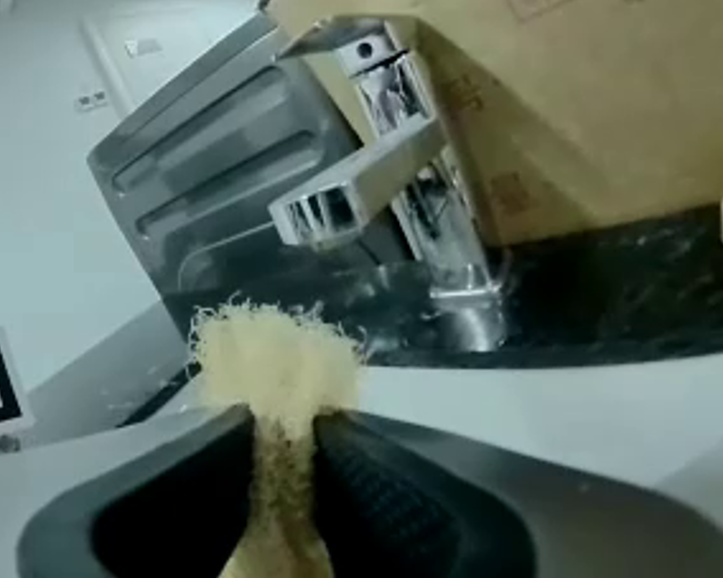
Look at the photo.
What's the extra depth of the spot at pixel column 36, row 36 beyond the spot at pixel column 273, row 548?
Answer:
roughly 1.38 m
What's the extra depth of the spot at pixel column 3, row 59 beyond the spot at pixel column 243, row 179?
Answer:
roughly 0.83 m
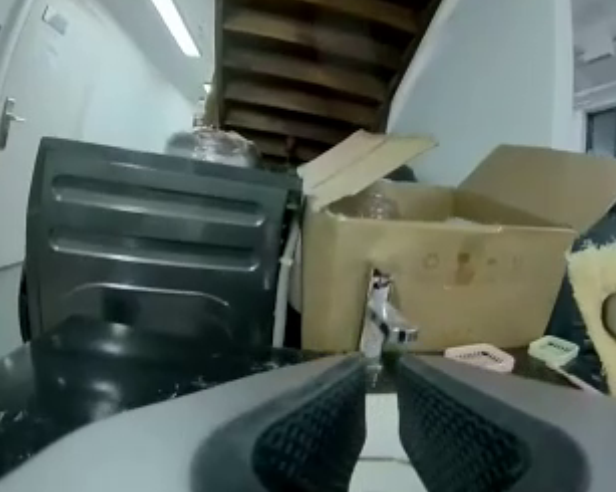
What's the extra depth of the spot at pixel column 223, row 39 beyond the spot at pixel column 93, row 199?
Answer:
roughly 1.19 m
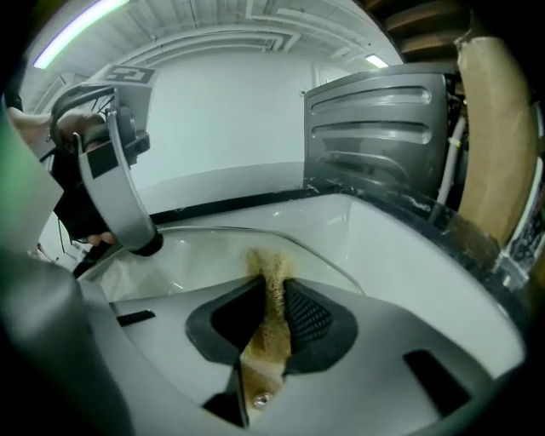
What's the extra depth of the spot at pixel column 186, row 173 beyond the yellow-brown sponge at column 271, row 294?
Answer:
roughly 0.31 m
